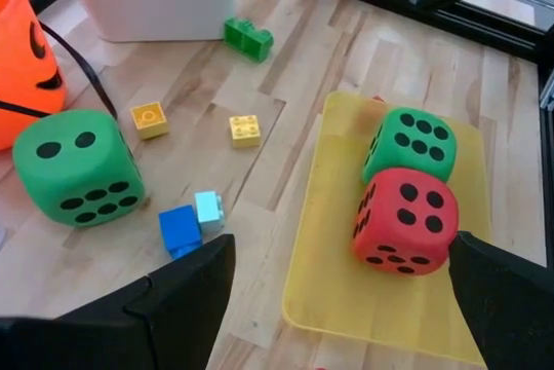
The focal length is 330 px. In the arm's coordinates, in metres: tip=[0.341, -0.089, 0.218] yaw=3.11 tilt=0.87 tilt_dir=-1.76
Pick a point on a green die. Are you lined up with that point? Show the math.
Green die: pixel (73, 158)
Going straight down, the gripper lands at: (279, 327)
Offset right in the image ≈ -0.183 m
Offset up in the image ≈ 0.117 m
Image right, in the arm's axes = (cos(yaw), sin(yaw)) = (cos(3.11), sin(3.11)) = (-1.000, 0.032)
Image up, in the arm's axes = (-sin(yaw), cos(yaw)) = (-0.032, -1.000)
Move = offset right × image right + offset up × image up = -0.183 × (-1.000, 0.032) + 0.117 × (-0.032, -1.000) = (0.179, -0.123) m
New position = tip + move = (0.341, -0.089) + (0.179, -0.123) = (0.520, -0.212) m
Distance to move = √(0.179² + (-0.123)²) = 0.217 m
Lined up (within 0.02 m)? 0.217 ≥ 0.02, so no
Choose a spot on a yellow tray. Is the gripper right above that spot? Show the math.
Yellow tray: pixel (351, 301)
Going straight down, the gripper lands at: (279, 327)
Offset right in the image ≈ 0.071 m
Offset up in the image ≈ 0.025 m
Image right, in the arm's axes = (cos(yaw), sin(yaw)) = (cos(3.11), sin(3.11)) = (-1.000, 0.032)
Image up, in the arm's axes = (-sin(yaw), cos(yaw)) = (-0.032, -1.000)
Move = offset right × image right + offset up × image up = 0.071 × (-1.000, 0.032) + 0.025 × (-0.032, -1.000) = (-0.072, -0.023) m
New position = tip + move = (0.341, -0.089) + (-0.072, -0.023) = (0.269, -0.112) m
Distance to move = √((-0.072)² + (-0.023)²) = 0.076 m
Lined up (within 0.02 m)? 0.076 ≥ 0.02, so no
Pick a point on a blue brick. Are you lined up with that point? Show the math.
Blue brick: pixel (177, 220)
Going straight down, the gripper lands at: (279, 327)
Offset right in the image ≈ -0.102 m
Offset up in the image ≈ 0.089 m
Image right, in the arm's axes = (cos(yaw), sin(yaw)) = (cos(3.11), sin(3.11)) = (-1.000, 0.032)
Image up, in the arm's axes = (-sin(yaw), cos(yaw)) = (-0.032, -1.000)
Move = offset right × image right + offset up × image up = -0.102 × (-1.000, 0.032) + 0.089 × (-0.032, -1.000) = (0.099, -0.092) m
New position = tip + move = (0.341, -0.089) + (0.099, -0.092) = (0.440, -0.181) m
Distance to move = √(0.099² + (-0.092)²) = 0.135 m
Lined up (within 0.02 m)? 0.135 ≥ 0.02, so no
